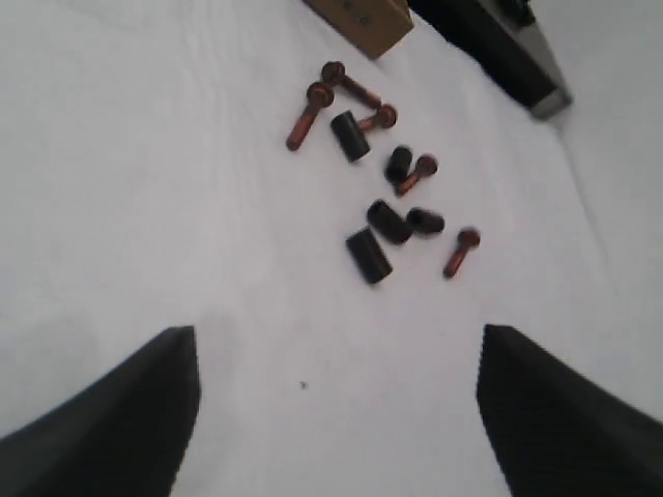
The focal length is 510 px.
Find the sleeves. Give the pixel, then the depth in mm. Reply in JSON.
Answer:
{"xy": [351, 138], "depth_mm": 383}

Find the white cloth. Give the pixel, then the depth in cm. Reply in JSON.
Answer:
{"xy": [125, 207], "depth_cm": 22.8}

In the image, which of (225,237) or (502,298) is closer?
(225,237)

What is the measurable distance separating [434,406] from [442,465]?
0.035 metres

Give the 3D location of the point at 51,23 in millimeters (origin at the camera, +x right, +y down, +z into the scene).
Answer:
(-134, -97, 247)

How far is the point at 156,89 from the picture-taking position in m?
0.276

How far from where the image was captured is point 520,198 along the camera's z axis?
2.165 ft

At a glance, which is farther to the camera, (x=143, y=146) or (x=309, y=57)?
(x=309, y=57)

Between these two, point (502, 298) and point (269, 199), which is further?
point (502, 298)

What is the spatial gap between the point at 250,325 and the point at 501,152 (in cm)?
53.5

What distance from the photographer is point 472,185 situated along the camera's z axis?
21.91 inches

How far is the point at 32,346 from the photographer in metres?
0.176

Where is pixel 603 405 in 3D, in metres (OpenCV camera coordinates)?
(0.043, 0.028, 0.082)

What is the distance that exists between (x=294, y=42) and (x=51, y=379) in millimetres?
313

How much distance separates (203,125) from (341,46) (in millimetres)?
223

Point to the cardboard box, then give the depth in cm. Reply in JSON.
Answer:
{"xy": [365, 19], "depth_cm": 45.6}

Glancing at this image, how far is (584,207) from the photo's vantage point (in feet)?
2.923

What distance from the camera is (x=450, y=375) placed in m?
0.360

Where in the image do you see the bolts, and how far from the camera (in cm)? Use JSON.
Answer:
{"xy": [303, 123], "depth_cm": 35.0}

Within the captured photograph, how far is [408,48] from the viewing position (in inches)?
23.62

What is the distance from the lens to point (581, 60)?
38.26 inches
